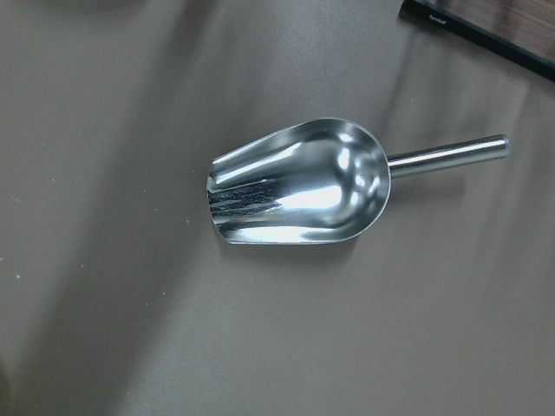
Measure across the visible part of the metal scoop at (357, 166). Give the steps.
True size ≈ 8.4 cm
Opposite edges: (357, 125), (359, 234)
Size in pixels = √((359 − 357)² + (234 − 125)²) = 109 px
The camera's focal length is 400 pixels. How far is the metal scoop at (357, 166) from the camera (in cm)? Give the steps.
Distance from the camera = focal length × true size ÷ size in pixels = 400 × 8.4 ÷ 109 = 30.8 cm
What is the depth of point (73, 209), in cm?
33.1
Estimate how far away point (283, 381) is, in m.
0.339
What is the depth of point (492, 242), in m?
0.359
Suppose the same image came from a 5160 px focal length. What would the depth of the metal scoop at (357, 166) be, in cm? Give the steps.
Distance from the camera = focal length × true size ÷ size in pixels = 5160 × 8.4 ÷ 109 = 397.7 cm
